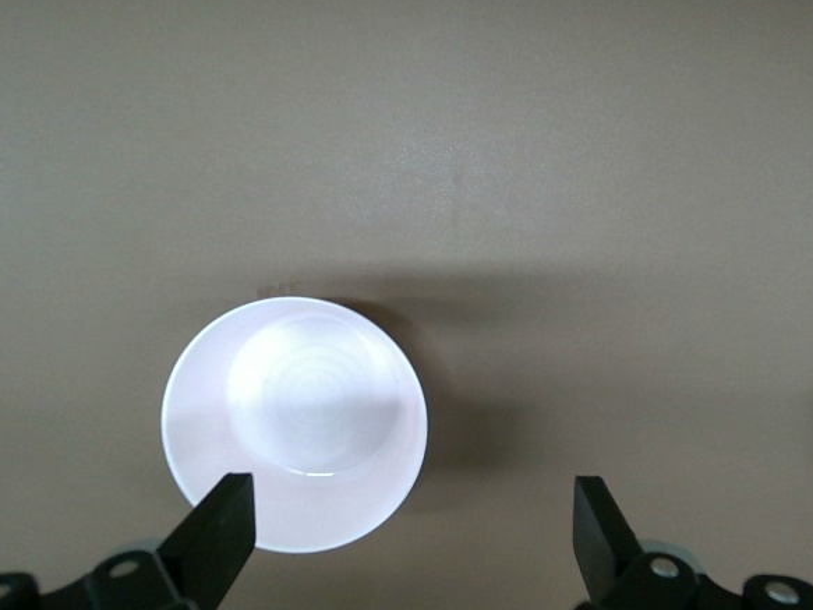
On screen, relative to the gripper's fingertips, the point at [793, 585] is lower.
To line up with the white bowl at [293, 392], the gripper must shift left.
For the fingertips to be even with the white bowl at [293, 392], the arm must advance 12 centimetres.
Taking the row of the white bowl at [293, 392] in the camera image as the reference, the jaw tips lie below it.
